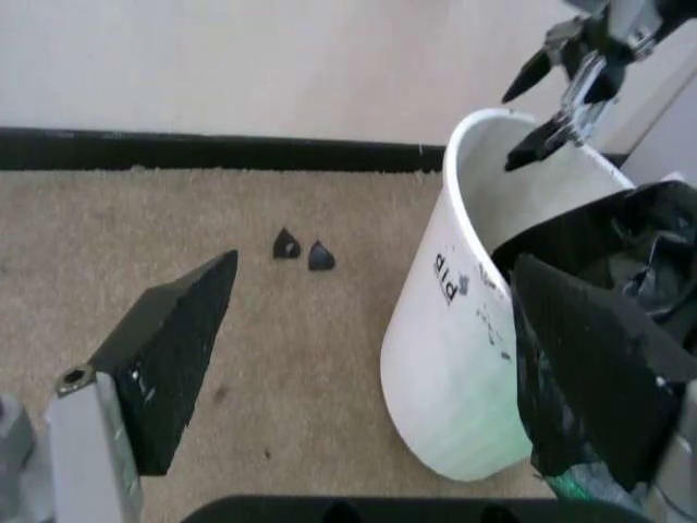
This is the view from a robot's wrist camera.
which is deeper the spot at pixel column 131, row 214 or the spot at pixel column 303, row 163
The spot at pixel column 303, row 163
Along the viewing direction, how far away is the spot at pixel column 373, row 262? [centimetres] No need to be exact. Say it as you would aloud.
Sixty-two centimetres
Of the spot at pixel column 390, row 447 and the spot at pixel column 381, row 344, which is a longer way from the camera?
The spot at pixel column 381, row 344
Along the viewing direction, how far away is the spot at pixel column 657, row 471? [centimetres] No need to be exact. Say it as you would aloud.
Seven centimetres
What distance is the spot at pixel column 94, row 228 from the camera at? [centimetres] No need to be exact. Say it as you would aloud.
Fifty centimetres
